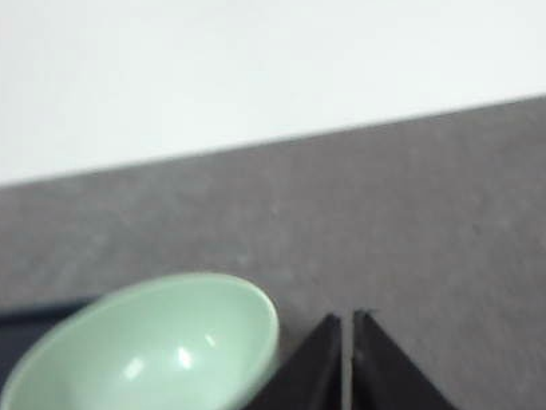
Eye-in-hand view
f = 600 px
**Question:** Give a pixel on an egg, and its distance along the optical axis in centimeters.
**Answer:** I don't see the egg anywhere in the frame.

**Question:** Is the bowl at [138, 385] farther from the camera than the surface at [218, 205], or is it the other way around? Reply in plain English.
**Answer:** Checking the bowl at [138, 385] against the surface at [218, 205], the farther from the camera turns out to be the surface at [218, 205].

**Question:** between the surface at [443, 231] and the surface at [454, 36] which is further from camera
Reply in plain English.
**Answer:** Of the surface at [443, 231] and the surface at [454, 36], the more remote from the camera is the surface at [454, 36].

